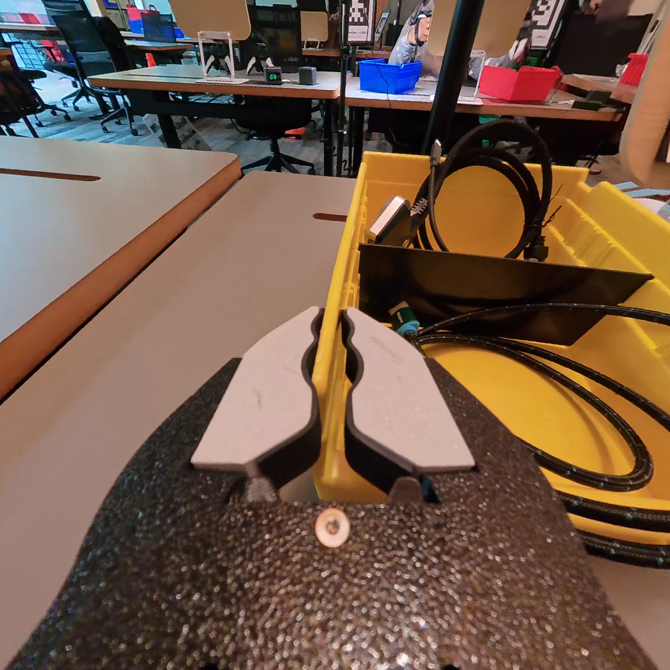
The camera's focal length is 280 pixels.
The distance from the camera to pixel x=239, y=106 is 143cm.
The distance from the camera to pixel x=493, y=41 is 113cm.
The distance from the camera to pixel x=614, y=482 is 15cm.
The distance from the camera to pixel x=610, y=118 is 119cm.
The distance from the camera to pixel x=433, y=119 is 62cm.
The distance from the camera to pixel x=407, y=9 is 380cm.
